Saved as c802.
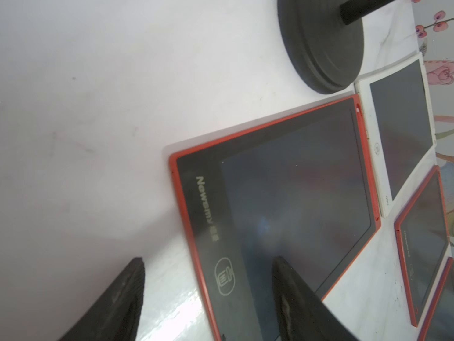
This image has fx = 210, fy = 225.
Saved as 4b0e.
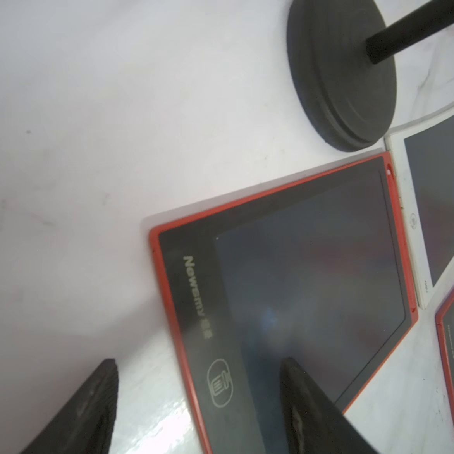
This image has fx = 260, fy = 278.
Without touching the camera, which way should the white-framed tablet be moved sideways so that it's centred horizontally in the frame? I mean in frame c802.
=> Left.
